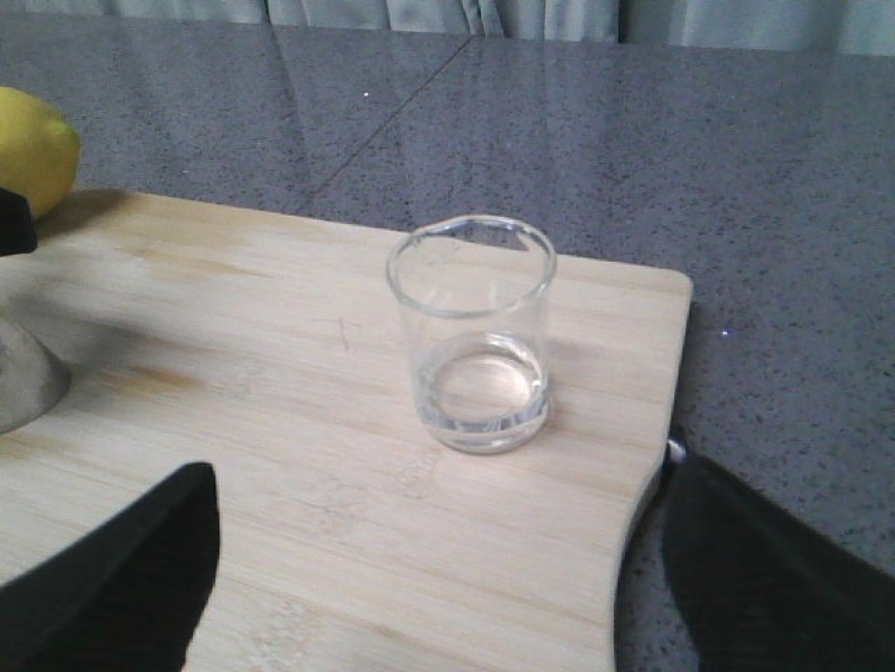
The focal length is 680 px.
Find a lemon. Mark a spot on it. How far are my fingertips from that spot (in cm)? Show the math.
Where the fingertips would meet: pixel (456, 507), depth ≈ 11.7 cm
Lemon: pixel (38, 143), depth ≈ 31.7 cm
Forward = object depth - fingertip depth = 31.7 - 11.7 = 20.0 cm
Right of the fingertips ≈ -19.1 cm
Down from the fingertips ≈ -11.3 cm
Total distance = √(forward² + right² + down²) = √(20.0² + (-19.1)² + (-11.3)²) = 29.9 cm
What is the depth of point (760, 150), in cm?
39.5
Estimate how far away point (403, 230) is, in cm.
35.5
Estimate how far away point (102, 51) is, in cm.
61.8
